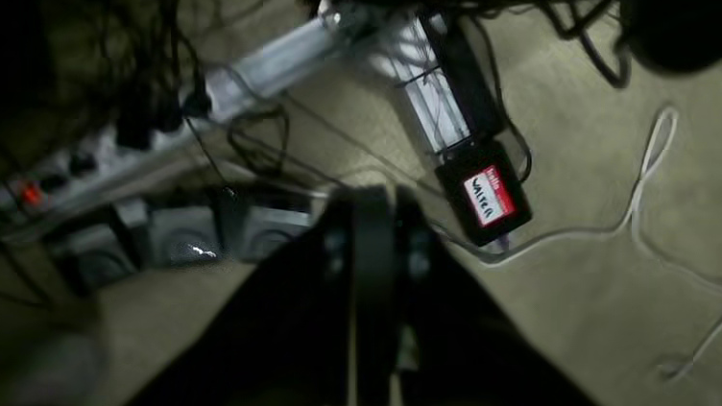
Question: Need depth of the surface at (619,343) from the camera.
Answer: About 39.4 cm from the camera.

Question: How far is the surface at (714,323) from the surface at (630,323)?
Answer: It comes to 7.2 cm.

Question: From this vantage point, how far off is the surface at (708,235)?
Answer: That's 38.3 cm.

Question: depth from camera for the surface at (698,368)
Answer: Its depth is about 40.7 cm.

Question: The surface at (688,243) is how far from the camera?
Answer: It's roughly 38.2 cm from the lens.

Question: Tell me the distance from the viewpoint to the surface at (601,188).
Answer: The depth is 36.7 cm.

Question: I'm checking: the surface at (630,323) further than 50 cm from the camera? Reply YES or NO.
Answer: NO.

